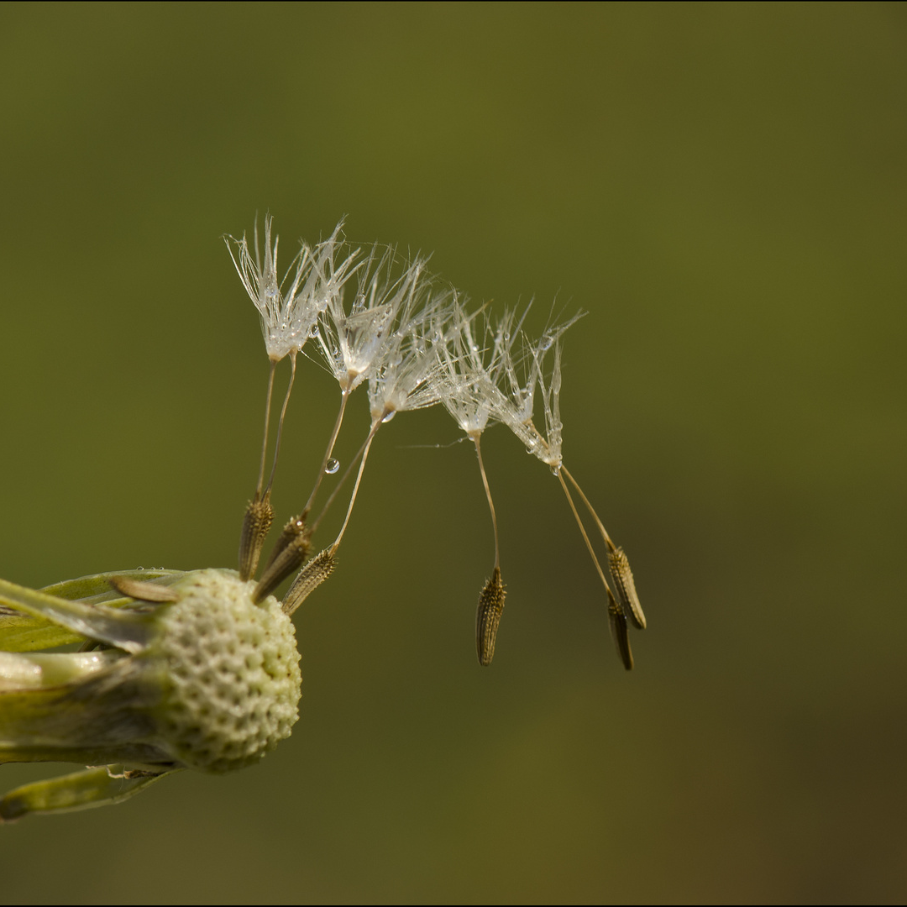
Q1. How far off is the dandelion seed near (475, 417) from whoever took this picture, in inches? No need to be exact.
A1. 2in

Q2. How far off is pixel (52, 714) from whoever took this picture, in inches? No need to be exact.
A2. 2in

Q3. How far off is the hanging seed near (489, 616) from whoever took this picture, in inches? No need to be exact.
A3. 2in

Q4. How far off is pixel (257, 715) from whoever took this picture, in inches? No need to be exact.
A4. 2in

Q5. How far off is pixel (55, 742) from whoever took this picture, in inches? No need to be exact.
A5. 2in

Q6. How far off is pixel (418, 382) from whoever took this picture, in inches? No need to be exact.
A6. 2in

